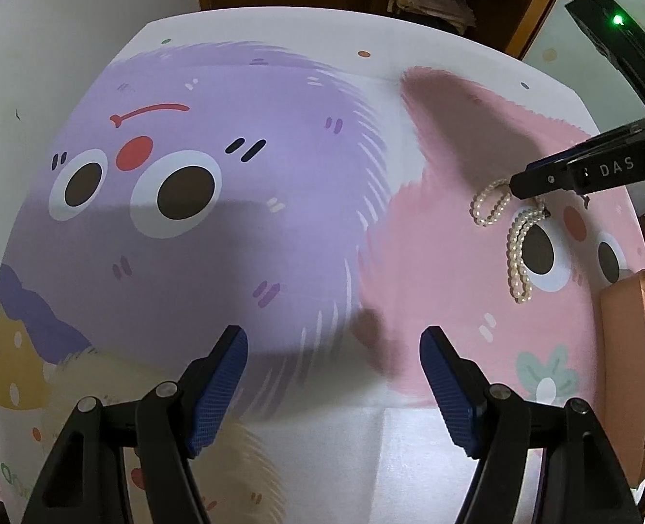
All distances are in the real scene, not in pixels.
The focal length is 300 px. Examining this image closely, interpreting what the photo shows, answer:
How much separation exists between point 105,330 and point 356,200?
0.571 ft

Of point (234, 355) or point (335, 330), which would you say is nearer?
point (234, 355)

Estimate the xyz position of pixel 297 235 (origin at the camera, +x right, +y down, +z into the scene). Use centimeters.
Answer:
(-1.4, -1.5, 16.8)

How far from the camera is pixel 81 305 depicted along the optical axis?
0.143m

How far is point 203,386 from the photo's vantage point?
0.076 m

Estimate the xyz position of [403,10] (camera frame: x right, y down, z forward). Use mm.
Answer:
(291, -918, 773)

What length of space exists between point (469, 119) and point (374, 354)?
21.3cm

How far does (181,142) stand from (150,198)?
4.9 centimetres

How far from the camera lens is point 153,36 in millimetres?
247

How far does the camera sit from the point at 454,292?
0.163 metres

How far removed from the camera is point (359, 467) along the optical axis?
12.8cm

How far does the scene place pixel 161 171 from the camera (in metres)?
0.178

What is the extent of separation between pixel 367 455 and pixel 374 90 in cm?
26.0

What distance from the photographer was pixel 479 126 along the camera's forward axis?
0.708 ft

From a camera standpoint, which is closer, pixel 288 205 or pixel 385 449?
pixel 385 449

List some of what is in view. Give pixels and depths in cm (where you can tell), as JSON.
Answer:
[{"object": "peach jewelry tray", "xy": [631, 314]}, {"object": "cartoon mat", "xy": [234, 241], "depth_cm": 16.4}]

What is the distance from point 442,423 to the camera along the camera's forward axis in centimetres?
13.7

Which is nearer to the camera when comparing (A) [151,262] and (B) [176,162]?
(A) [151,262]
